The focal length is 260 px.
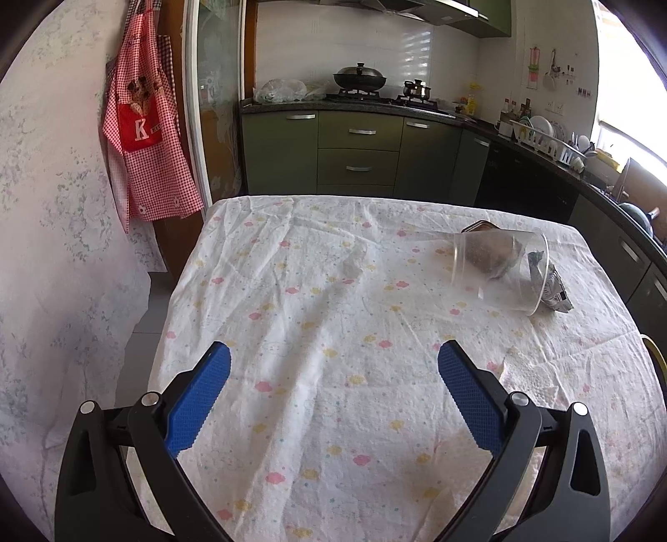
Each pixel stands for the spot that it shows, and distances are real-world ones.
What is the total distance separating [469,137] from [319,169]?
2.967ft

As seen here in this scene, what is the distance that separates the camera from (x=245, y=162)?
125.1cm

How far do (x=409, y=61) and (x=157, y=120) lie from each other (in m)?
1.720

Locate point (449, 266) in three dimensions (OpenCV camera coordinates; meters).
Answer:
(0.124, -0.010, 0.248)

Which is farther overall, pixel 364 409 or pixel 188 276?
pixel 188 276

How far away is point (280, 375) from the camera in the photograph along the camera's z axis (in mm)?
155

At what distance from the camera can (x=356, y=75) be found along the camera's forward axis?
1.103 m

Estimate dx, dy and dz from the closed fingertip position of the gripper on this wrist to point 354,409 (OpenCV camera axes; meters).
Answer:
(0.015, 0.047, 0.009)

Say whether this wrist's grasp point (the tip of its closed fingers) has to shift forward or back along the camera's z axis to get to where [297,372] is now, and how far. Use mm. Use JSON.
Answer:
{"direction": "forward", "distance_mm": 27}

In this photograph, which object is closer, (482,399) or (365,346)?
(482,399)

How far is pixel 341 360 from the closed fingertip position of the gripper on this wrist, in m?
0.043

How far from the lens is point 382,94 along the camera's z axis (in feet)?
4.695

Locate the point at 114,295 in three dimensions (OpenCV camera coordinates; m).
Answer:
(-0.701, 0.065, 0.610)

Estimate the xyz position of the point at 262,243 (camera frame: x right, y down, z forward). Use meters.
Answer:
(-0.068, -0.032, 0.248)

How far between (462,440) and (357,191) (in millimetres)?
1450

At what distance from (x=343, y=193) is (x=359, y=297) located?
4.349ft

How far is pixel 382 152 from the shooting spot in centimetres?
129.6

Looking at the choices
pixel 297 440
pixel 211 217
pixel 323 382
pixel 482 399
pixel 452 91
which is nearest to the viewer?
pixel 482 399

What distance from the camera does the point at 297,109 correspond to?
1104mm

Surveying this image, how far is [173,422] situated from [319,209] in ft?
0.832

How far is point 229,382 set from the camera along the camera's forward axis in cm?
14.7

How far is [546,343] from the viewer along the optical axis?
17.1 centimetres

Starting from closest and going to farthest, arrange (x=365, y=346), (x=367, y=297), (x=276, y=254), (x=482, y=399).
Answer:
(x=482, y=399) → (x=365, y=346) → (x=367, y=297) → (x=276, y=254)

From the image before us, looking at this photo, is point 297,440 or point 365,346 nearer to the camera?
point 297,440

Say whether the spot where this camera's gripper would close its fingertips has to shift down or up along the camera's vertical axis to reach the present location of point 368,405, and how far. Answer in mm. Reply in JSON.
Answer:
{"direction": "down", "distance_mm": 45}

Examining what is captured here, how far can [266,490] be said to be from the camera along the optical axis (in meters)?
0.098

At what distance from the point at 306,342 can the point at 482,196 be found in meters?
1.397
